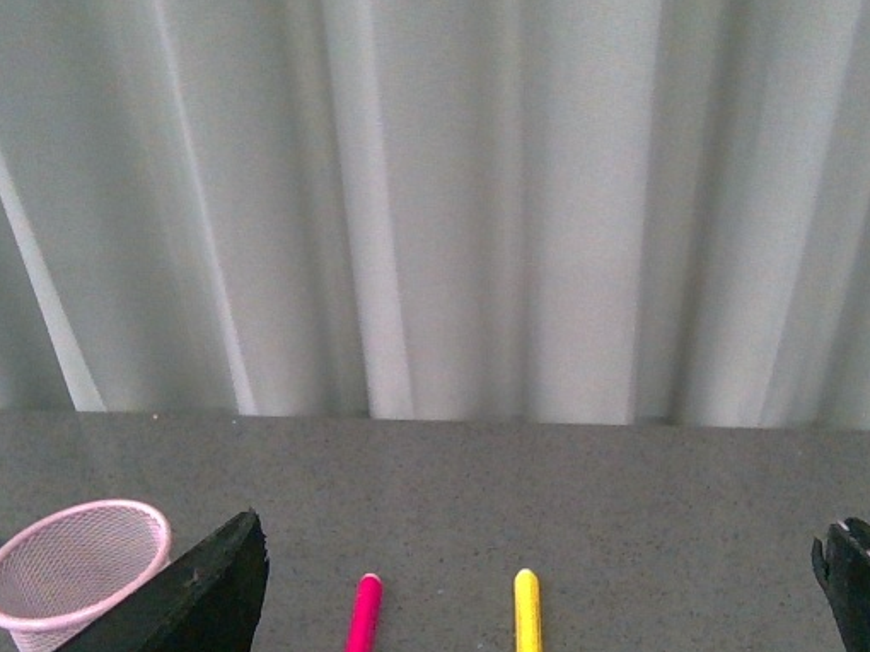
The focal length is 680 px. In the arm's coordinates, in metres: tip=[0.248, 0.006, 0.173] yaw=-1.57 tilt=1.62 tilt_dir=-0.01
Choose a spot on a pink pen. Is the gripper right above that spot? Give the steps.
Pink pen: pixel (369, 589)
Spot straight below the gripper: below the picture
Gap right in the picture ≈ -0.086 m
Gap up in the picture ≈ 0.257 m
Picture right, in the arm's axes = (cos(yaw), sin(yaw)) = (cos(-1.57), sin(-1.57)) = (0.001, -1.000)
Picture up, in the arm's axes = (-sin(yaw), cos(yaw)) = (1.000, 0.001)
Move = gap right × picture right + gap up × picture up = -0.086 × (0.001, -1.000) + 0.257 × (1.000, 0.001) = (0.257, 0.086) m
Target = tip + move = (0.248, 0.006) + (0.257, 0.086) = (0.505, 0.092) m
Length of the move = √(0.257² + 0.086²) = 0.271 m
Lined up (within 0.02 m)? 0.271 ≥ 0.02, so no
